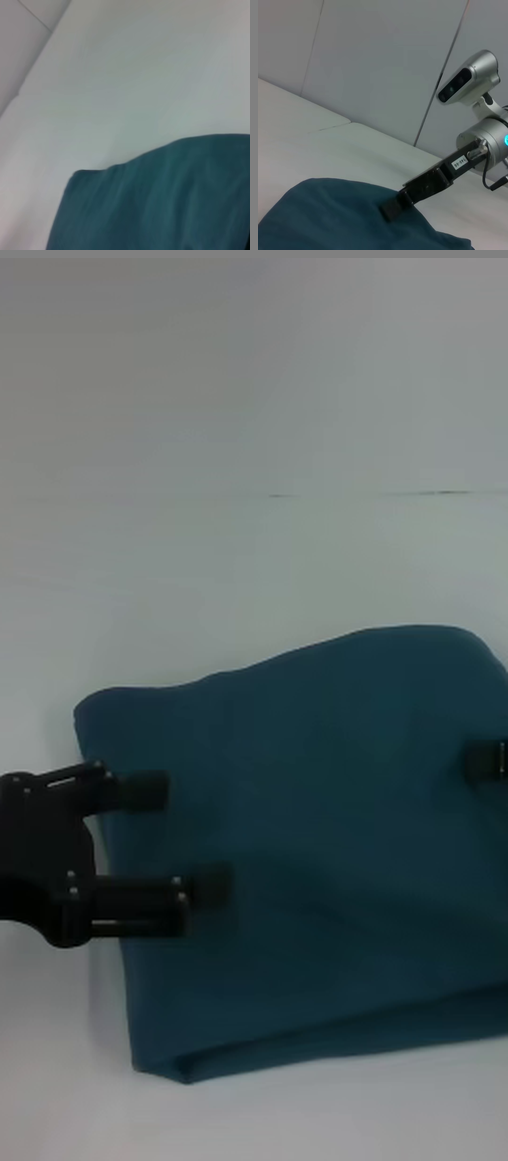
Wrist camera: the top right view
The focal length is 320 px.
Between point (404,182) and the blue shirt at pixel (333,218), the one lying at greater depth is point (404,182).
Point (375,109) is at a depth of 0.89 metres.
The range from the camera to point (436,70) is 0.82 metres.
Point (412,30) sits 0.82 metres from the camera.
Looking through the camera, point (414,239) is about 0.40 metres away.
